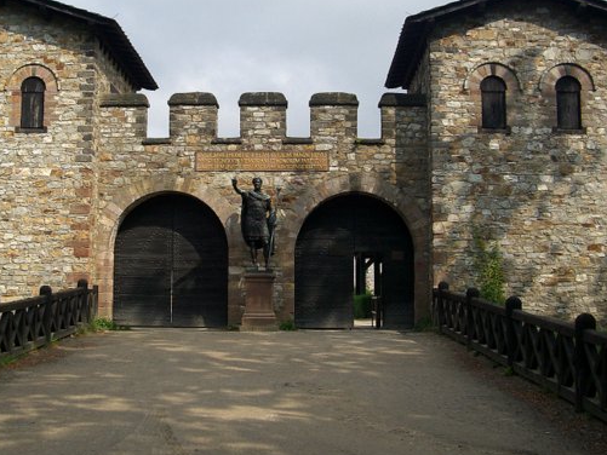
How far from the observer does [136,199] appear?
15334 millimetres

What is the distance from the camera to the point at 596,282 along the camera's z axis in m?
14.8

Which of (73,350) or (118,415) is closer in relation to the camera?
(118,415)

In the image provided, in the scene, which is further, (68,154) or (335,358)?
(68,154)

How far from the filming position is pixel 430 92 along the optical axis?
15.1 meters

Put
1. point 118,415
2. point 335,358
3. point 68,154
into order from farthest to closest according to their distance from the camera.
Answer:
point 68,154
point 335,358
point 118,415

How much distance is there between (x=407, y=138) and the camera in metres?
15.5

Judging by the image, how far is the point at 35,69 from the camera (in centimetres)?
1502

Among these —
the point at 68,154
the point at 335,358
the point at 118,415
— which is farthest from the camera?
the point at 68,154

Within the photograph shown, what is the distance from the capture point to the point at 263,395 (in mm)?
8425

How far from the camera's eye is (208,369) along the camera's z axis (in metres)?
9.97

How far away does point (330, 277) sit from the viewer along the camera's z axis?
15.9 m

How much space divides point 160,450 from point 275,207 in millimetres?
9470

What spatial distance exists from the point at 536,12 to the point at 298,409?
10.8m

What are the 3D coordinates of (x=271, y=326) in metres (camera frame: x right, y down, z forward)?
(-0.62, 1.92, 14.74)

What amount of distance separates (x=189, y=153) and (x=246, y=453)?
10.0m

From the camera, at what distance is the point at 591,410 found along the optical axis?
289 inches

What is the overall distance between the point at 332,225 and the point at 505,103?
429cm

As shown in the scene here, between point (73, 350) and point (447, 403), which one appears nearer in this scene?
point (447, 403)

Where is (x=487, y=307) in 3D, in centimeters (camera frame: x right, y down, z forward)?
(263, 114, 1097)

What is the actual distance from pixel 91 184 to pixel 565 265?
9.44 metres

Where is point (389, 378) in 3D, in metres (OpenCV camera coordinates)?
(1.07, 1.89, 9.61)

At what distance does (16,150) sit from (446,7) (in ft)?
29.8
